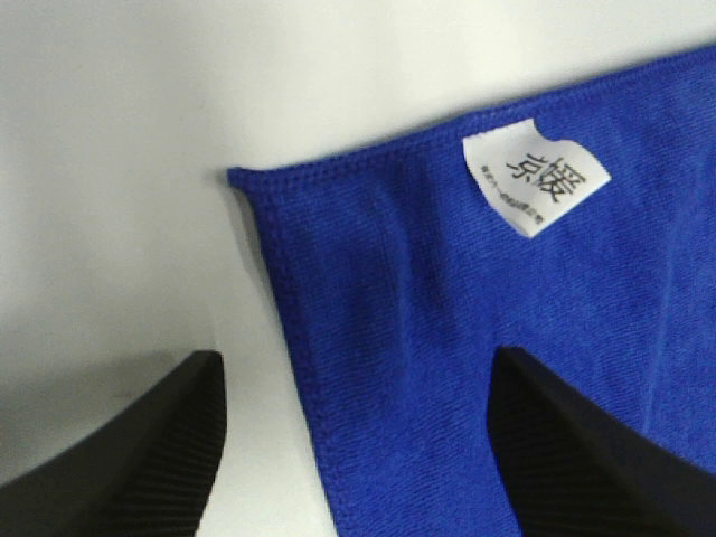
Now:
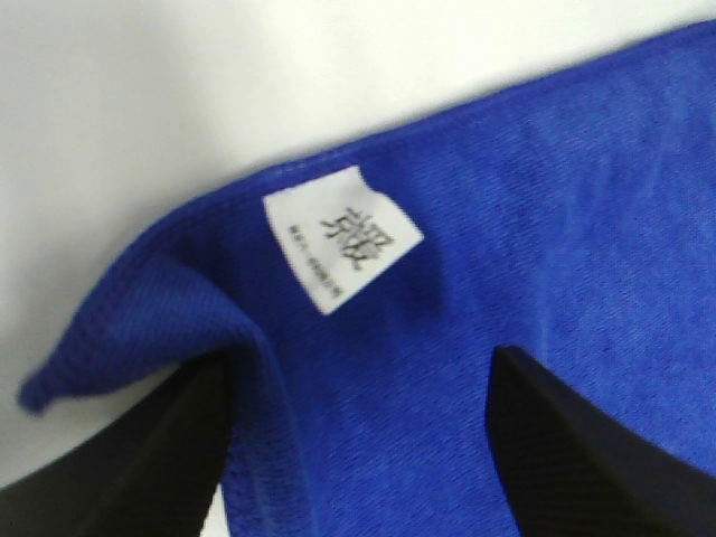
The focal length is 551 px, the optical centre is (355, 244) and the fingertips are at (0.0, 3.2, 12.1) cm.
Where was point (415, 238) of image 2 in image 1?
[604, 178]
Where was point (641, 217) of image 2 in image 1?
out of view
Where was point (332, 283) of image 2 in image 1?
[534, 212]
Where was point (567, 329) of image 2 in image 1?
[684, 284]
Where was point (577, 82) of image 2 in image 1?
[711, 60]
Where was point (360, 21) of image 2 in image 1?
out of view
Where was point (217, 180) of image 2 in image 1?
[423, 123]
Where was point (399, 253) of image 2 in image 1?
[591, 190]
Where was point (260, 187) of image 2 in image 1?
[460, 130]
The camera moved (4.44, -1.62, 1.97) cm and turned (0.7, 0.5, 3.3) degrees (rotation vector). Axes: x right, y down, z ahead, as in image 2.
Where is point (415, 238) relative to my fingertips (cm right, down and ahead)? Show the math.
Same point in image 1: (604, 178)
Lens distortion: small
With the camera's turn undone = (604, 178) rotated by (-0.7, -0.5, -3.3) degrees = (594, 171)
Shift in x = 594 − 415 = 179 px
Pixels from centre = 594 − 355 = 239 px
Depth = (focal length × move right − pixels from centre × move ahead) ÷ shift = (551 × 4.44 − 239 × 1.97) ÷ 179 = (2446.44 − 470.83) ÷ 179 = 1975.61 ÷ 179 = 11.0 cm
Right of the camera = (x − centre x) × depth ÷ focal length = (415 − 355) × 11.0 ÷ 551 = 1.2 cm
Down from the camera = (y − centre y) × depth ÷ focal length = (238 − 244) × 11.0 ÷ 551 = -0.1 cm
From the fingertips = (right, down, depth) − fingertips = (1.2, -0.1, 11.0) − (0.0, 3.2, 12.1) = (1.2, -3.3, -1.1) cm
Between the fingers? no
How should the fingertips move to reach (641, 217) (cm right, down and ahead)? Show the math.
Same point in image 1: out of view, so can't triangulate
Estimated depth ≈ 17.1 cm
Right of the camera = (x − centre x) × depth ÷ focal length = (641 − 355) × 17.1 ÷ 551 = 8.9 cm
Down from the camera = (y − centre y) × depth ÷ focal length = (217 − 244) × 17.1 ÷ 551 = -0.8 cm
From the fingertips = (right, down, depth) − fingertips = (8.9, -0.8, 17.1) − (0.0, 3.2, 12.1) = (8.9, -4.0, 5.0) cm
Between the fingers? no
